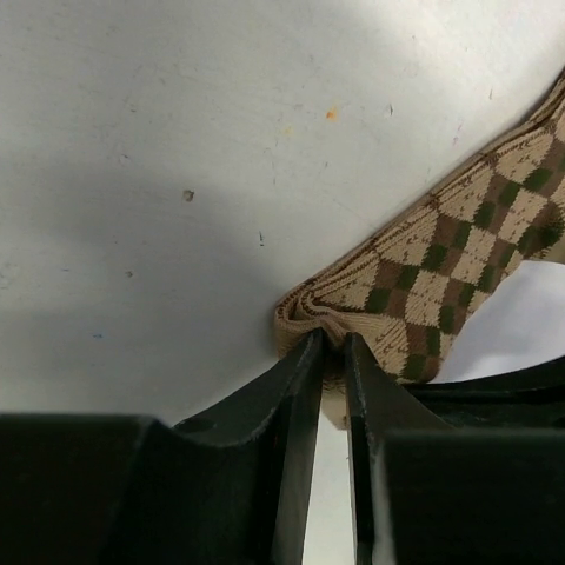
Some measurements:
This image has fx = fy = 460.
Compared with the jaws, the tan sock is off to the right.
The axial distance from the jaws to the tan sock is 7.1 centimetres.
